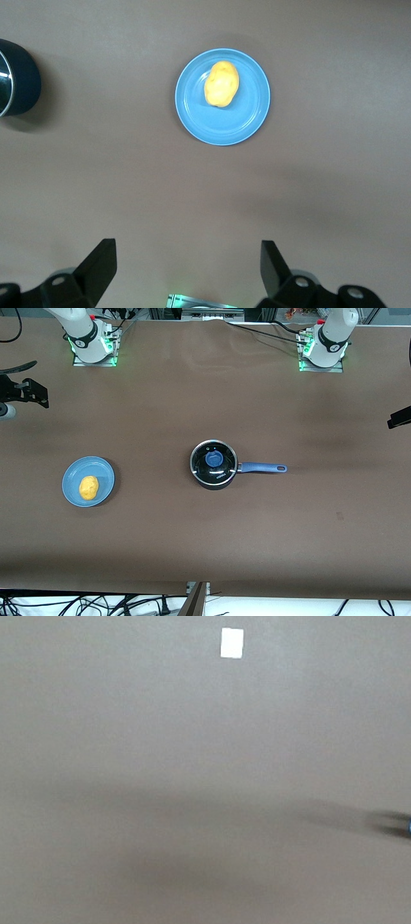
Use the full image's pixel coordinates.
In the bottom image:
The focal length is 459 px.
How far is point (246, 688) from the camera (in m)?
0.527
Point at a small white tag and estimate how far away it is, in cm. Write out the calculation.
Position in the image: (232, 644)
Edge pixels: (231, 657), (232, 628)
Apparent size = sqrt((232 - 231)**2 + (657 - 628)**2) = 29 px
Actual size ~ 3.1 cm
Depth = focal length * actual size / apparent size = 459 * 3.1 / 29 = 49.1 cm
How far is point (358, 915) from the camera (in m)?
0.612
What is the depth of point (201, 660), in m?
0.516
